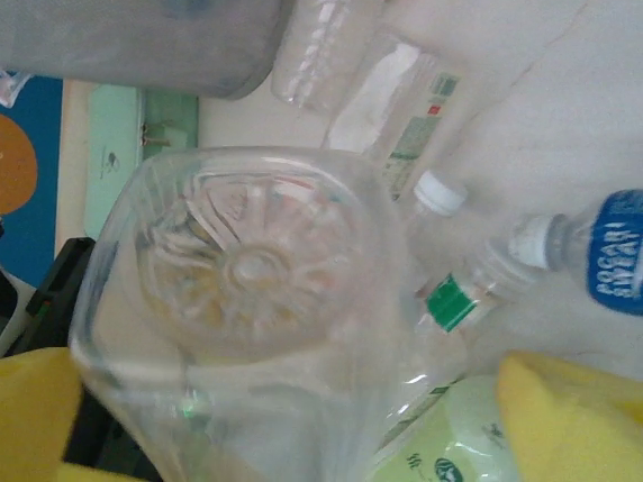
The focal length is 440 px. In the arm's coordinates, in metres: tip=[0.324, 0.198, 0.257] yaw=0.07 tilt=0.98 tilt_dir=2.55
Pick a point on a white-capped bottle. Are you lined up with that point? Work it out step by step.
White-capped bottle: pixel (594, 245)
Going straight down, the gripper lands at: (609, 290)
Offset right in the picture ≈ 0.008 m (measured in the arm's xy plane; from this camera angle, the point appears left of the landing spot)
Offset up in the picture ≈ 0.026 m
Picture right, in the arm's axes = (cos(yaw), sin(yaw)) = (cos(0.07), sin(0.07)) = (0.998, 0.070)
Picture up, in the arm's axes = (-sin(yaw), cos(yaw)) = (-0.070, 0.998)
Move = offset right * picture right + offset up * picture up = 0.008 * (0.998, 0.070) + 0.026 * (-0.070, 0.998) = (0.006, 0.027) m
Target = tip + move = (0.324, 0.198) + (0.006, 0.027) = (0.330, 0.225) m
Distance to move = sqrt(0.006^2 + 0.027^2) = 0.028 m
Lined up (within 0.02 m)? 0.028 >= 0.02, so no
